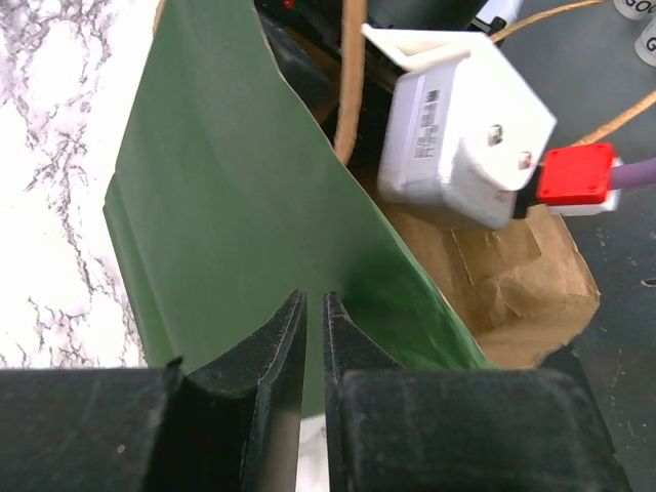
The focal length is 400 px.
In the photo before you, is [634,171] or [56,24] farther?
[56,24]

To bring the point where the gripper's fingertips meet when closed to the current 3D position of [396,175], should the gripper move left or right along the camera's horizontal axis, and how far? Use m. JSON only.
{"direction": "right", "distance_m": 0.025}

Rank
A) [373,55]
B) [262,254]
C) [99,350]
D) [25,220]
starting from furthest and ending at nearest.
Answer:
[25,220], [99,350], [262,254], [373,55]

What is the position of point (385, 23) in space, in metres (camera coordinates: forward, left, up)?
(0.154, -0.021, 0.088)

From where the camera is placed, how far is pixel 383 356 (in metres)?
0.09

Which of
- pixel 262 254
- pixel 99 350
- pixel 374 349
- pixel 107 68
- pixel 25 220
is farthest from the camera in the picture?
pixel 107 68

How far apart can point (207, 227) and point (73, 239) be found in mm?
264

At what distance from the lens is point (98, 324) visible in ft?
1.18

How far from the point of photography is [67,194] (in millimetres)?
397

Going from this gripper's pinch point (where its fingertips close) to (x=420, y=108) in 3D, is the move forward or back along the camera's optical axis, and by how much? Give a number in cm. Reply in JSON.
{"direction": "back", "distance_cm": 3.6}

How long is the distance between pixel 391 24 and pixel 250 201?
8.9 cm

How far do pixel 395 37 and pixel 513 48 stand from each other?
0.56 m

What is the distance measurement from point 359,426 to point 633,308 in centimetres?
54.4

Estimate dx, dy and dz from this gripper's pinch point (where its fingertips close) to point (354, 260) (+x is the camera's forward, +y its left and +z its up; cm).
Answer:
(-1.4, -1.4, 1.5)

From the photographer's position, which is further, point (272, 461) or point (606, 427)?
point (606, 427)

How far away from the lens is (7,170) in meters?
0.40

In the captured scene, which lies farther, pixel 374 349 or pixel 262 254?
pixel 262 254

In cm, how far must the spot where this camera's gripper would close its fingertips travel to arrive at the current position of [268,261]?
3.1

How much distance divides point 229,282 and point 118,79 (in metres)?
0.39

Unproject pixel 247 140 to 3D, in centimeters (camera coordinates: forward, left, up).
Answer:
(15.7, 3.3, 4.3)

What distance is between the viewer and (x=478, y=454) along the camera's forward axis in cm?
3.0

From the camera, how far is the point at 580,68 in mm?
585

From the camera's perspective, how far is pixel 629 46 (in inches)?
24.52

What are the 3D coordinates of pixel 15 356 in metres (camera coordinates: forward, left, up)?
(0.339, 0.269, -0.090)

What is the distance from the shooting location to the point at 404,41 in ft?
0.40

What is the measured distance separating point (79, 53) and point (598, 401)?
682mm

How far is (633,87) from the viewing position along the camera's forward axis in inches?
23.17
